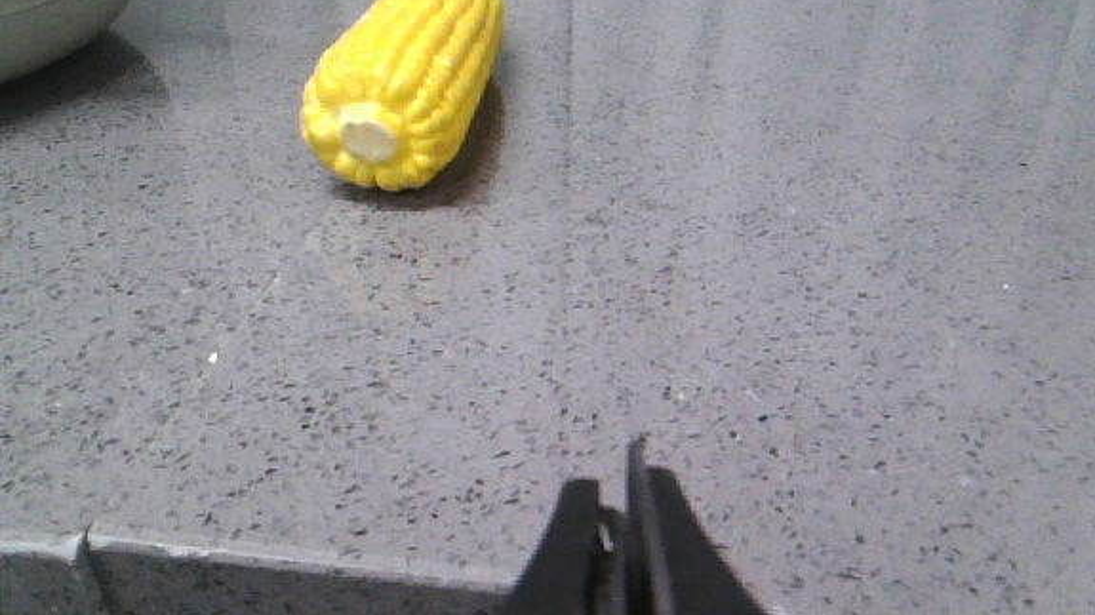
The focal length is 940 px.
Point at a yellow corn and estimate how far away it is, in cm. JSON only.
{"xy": [395, 88], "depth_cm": 28.0}
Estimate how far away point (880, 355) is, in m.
0.246
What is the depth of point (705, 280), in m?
0.272
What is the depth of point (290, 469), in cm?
20.0
